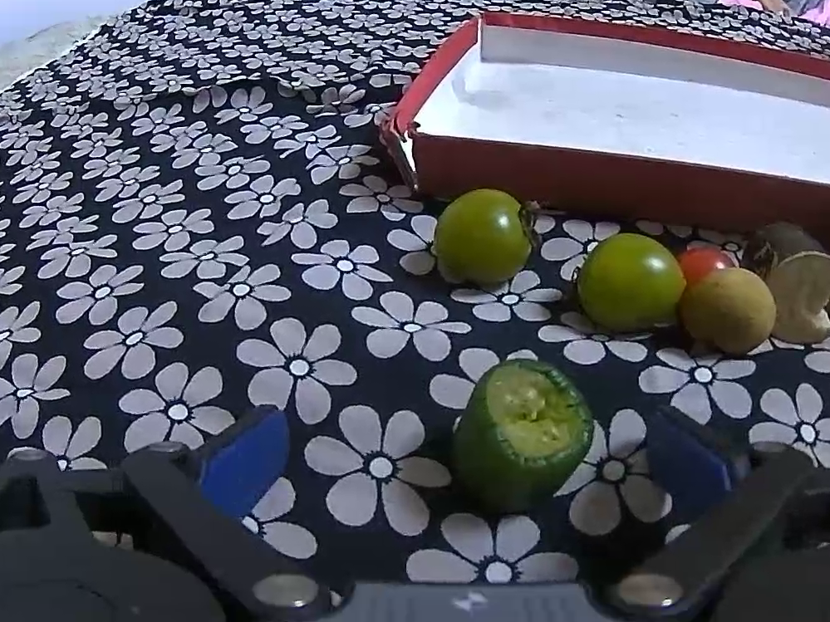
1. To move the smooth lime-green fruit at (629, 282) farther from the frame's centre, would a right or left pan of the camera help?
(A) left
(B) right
A
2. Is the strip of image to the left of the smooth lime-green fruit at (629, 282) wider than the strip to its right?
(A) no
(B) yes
B
